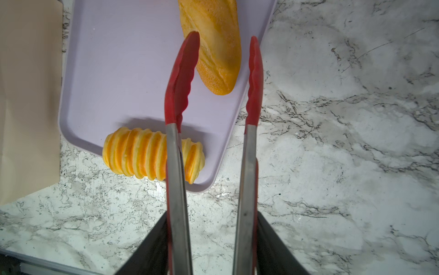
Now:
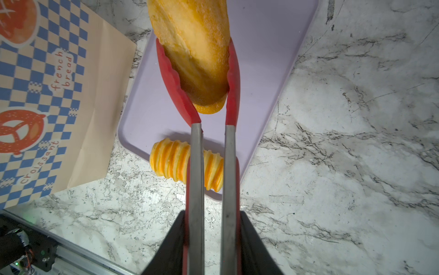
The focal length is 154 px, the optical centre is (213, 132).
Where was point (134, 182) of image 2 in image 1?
[95, 184]
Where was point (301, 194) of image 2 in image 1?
[286, 173]
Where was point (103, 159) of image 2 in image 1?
[48, 161]
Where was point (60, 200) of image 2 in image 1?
[10, 215]
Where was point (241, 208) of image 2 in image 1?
[223, 196]
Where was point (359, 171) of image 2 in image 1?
[348, 140]
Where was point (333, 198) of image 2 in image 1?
[321, 172]
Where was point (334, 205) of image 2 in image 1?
[322, 179]
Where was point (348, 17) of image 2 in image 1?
out of view
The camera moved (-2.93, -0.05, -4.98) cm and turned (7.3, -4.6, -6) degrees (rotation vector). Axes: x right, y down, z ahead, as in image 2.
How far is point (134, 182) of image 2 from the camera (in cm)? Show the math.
In image 1: (95, 184)
Lens distortion: small
Corrected for the turn = (95, 184) rotated by (-7.3, 4.6, 6) degrees = (103, 191)
Parallax in x = 103 − 134 = -31 px
Pixels from centre = 103 − 213 = -110 px
Depth = (focal length × move right − pixels from centre × move ahead) / parallax = (154 × (-2.93) − (-110) × (-4.98)) / (-31) = (-451.22 − 547.8) / (-31) = -999.02 / (-31) = 32.2 cm
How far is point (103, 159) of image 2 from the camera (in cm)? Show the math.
In image 1: (48, 161)
Lens distortion: small
Corrected for the turn = (48, 161) rotated by (-7.3, 4.6, 6) degrees = (66, 163)
Parallax in x = 66 − 103 = -37 px
Pixels from centre = 66 − 213 = -147 px
Depth = (focal length × move right − pixels from centre × move ahead) / parallax = (154 × (-2.93) − (-147) × (-4.98)) / (-37) = (-451.22 − 732.06) / (-37) = -1183.28 / (-37) = 32.0 cm
